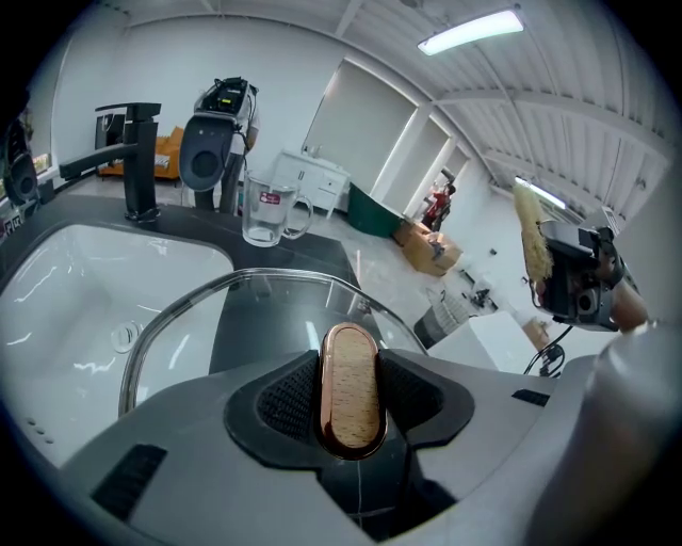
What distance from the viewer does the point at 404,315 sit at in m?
1.55

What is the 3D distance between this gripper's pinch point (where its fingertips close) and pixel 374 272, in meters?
1.85

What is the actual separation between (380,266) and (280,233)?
6.430ft

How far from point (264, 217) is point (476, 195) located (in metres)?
5.24

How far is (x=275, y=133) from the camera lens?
6.269 feet

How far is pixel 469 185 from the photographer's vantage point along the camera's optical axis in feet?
10.48

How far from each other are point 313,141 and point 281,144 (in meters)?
0.52

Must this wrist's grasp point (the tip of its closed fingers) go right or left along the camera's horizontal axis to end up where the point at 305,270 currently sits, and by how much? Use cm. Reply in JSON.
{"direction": "left", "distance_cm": 6.9}

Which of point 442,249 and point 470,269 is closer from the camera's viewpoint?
point 442,249

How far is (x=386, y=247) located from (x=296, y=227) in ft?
5.02

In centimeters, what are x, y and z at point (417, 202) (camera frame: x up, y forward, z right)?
(157.5, 333.8, 161.0)

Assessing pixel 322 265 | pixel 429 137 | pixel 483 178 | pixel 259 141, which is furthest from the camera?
pixel 483 178

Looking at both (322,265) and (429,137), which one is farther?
(429,137)

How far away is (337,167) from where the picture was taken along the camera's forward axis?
2271mm

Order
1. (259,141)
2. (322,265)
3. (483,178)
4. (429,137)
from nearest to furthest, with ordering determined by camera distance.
(322,265) → (259,141) → (429,137) → (483,178)

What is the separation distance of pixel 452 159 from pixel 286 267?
438.1 cm

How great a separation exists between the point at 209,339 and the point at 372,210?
8.812 feet

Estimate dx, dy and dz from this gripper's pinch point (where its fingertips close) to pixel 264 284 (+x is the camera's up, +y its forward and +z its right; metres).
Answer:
(0.038, 0.072, -0.106)

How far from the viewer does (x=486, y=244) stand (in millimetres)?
3580

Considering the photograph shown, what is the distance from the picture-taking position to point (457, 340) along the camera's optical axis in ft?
2.60

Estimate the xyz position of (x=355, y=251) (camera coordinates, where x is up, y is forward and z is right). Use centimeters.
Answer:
(26.8, 212.9, 12.1)

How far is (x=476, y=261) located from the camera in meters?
3.76

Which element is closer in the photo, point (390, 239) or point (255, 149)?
point (255, 149)

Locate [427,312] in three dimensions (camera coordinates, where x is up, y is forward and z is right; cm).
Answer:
(-37.4, 133.1, 72.9)

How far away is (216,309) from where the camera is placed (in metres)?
0.13

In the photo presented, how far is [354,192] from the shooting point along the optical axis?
2431mm

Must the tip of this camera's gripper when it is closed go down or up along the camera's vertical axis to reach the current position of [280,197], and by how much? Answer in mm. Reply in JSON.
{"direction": "up", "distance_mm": 149}
